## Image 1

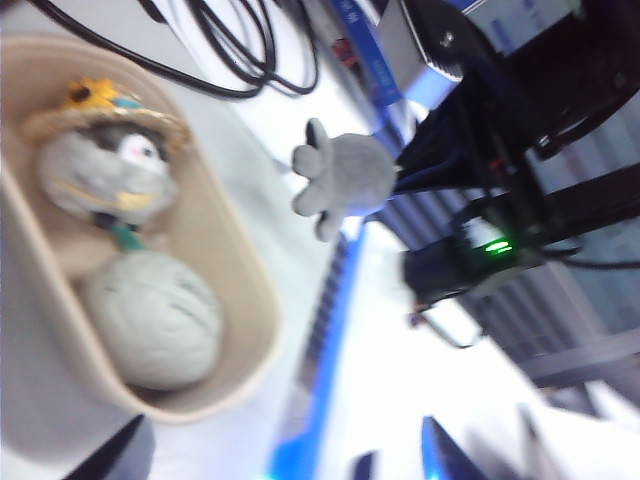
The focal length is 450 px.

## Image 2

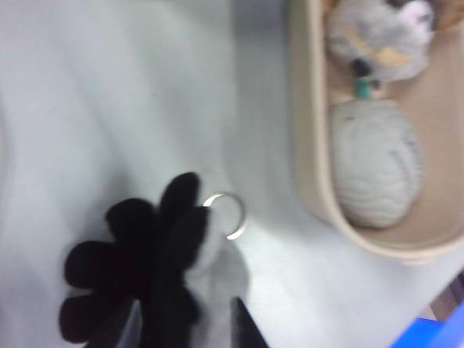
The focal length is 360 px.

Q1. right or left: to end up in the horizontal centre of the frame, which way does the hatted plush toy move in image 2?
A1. left

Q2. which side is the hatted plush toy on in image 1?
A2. left

